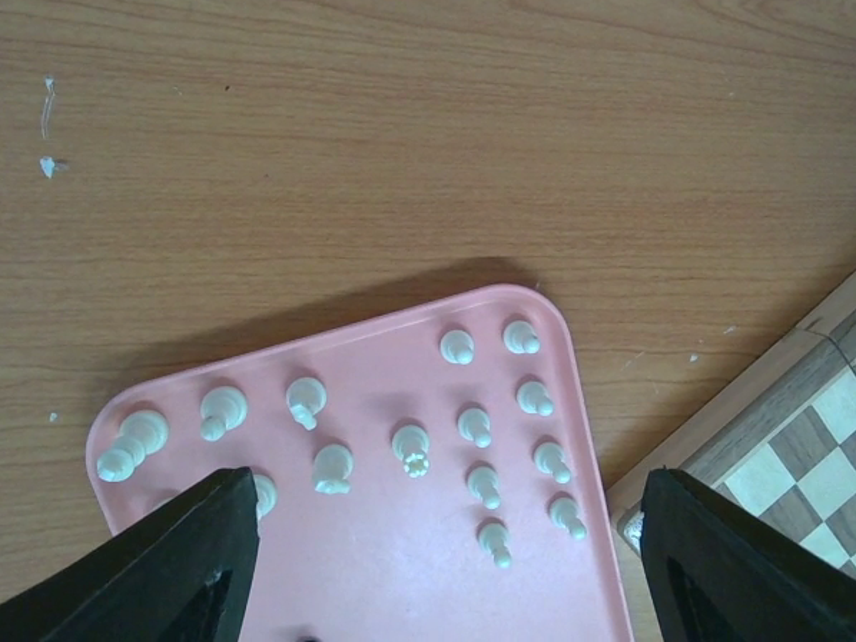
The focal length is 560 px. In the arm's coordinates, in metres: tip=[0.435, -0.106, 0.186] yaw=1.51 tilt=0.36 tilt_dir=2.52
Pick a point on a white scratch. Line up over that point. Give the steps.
White scratch: pixel (49, 80)
Spot straight below the gripper: (379, 330)
Offset right in the image ≈ -0.131 m
Offset up in the image ≈ 0.107 m
Image right, in the arm's axes = (cos(yaw), sin(yaw)) = (cos(1.51), sin(1.51)) = (0.061, 0.998)
Image up, in the arm's axes = (-sin(yaw), cos(yaw)) = (-0.998, 0.061)
Move = offset right * image right + offset up * image up = -0.131 * (0.061, 0.998) + 0.107 * (-0.998, 0.061) = (-0.115, -0.124) m
Target = tip + move = (0.435, -0.106) + (-0.115, -0.124) = (0.320, -0.230) m
Length of the move = sqrt((-0.115)^2 + (-0.124)^2) = 0.169 m
Lined up before the move (within 0.02 m)? 0.169 >= 0.02, so no
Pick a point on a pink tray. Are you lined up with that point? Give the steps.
Pink tray: pixel (381, 562)
Spot straight below the gripper: (379, 330)
Offset right in the image ≈ -0.002 m
Offset up in the image ≈ -0.118 m
Image right, in the arm's axes = (cos(yaw), sin(yaw)) = (cos(1.51), sin(1.51)) = (0.061, 0.998)
Image up, in the arm's axes = (-sin(yaw), cos(yaw)) = (-0.998, 0.061)
Move = offset right * image right + offset up * image up = -0.002 * (0.061, 0.998) + (-0.118) * (-0.998, 0.061) = (0.118, -0.009) m
Target = tip + move = (0.435, -0.106) + (0.118, -0.009) = (0.553, -0.115) m
Length of the move = sqrt(0.118^2 + (-0.009)^2) = 0.118 m
Lined up (within 0.02 m)? 0.118 >= 0.02, so no
